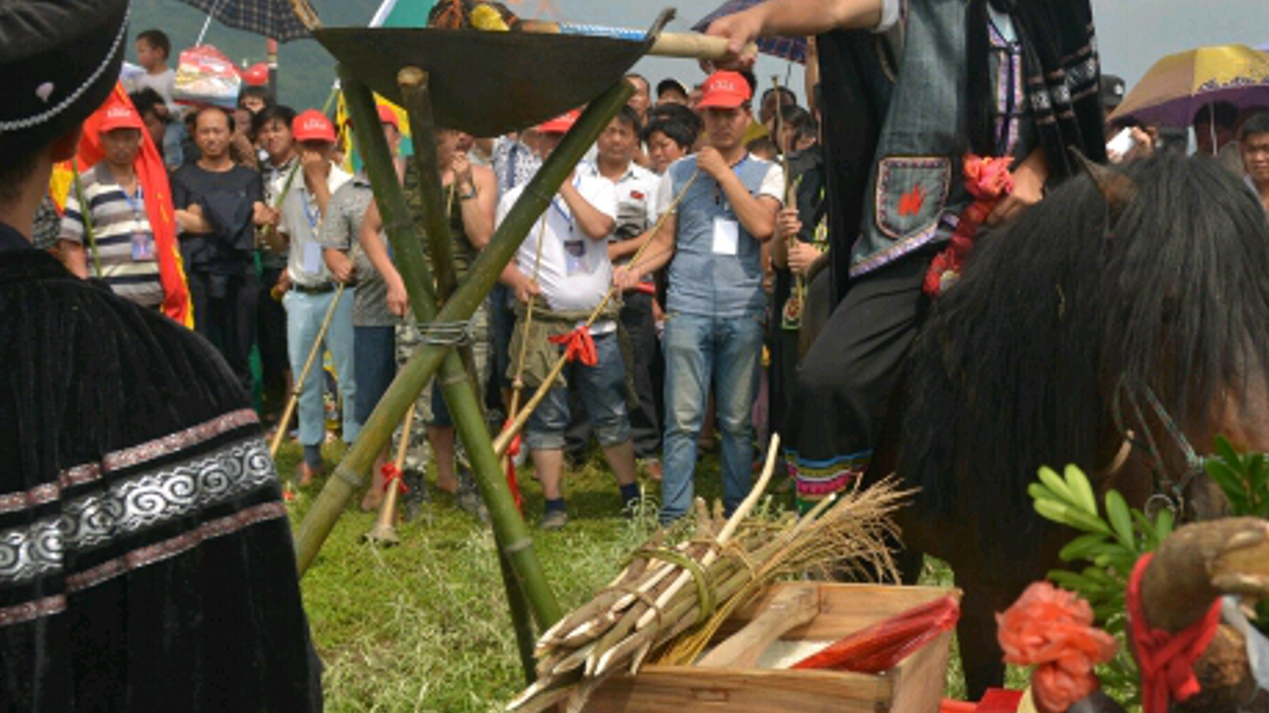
### Would you say the black horse is wider than 3.3 feet?
No

### If I'm looking through this camera, how far away is the bamboo torch stand (feet)? Roughly is fine.
Approx. 7 feet

### Estimate the distance that separates the black horse at <1082, 371> and the bamboo torch stand at <490, 465>. (in feet) Roughly is fine.
Approx. 3 feet

